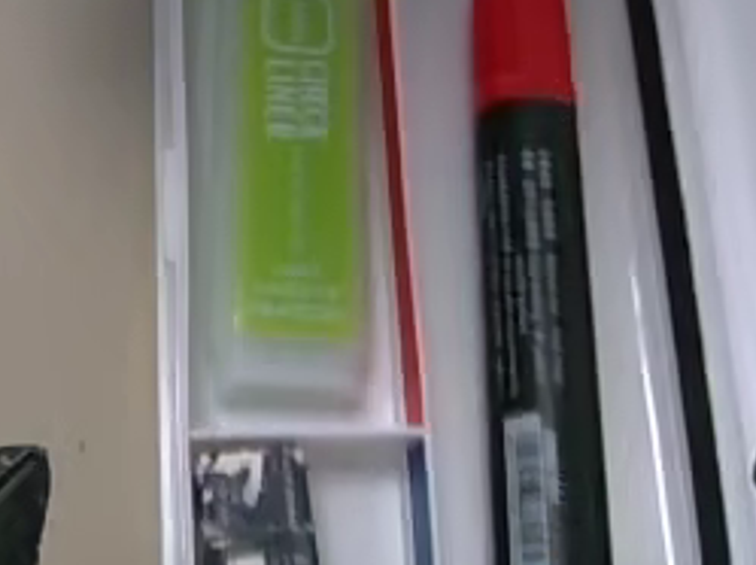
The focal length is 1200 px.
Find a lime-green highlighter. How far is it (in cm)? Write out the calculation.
Location: (283, 177)
Edge pixels: (212, 95), (355, 93)
Apparent size = √((355 - 212)² + (95 - 93)²) = 143 px
Actual size ≈ 2.4 cm
Depth = focal length · actual size / apparent size = 1200 · 2.4 / 143 = 20.1 cm
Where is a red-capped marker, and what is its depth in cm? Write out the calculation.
Location: (541, 344)
Edge pixels: (487, 319), (590, 311)
Apparent size = √((590 - 487)² + (319 - 311)²) = 103 px
Actual size ≈ 1.6 cm
Depth = focal length · actual size / apparent size = 1200 · 1.6 / 103 = 18.6 cm
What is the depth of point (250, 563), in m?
0.175
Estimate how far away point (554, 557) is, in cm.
18.0
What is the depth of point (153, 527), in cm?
18.7
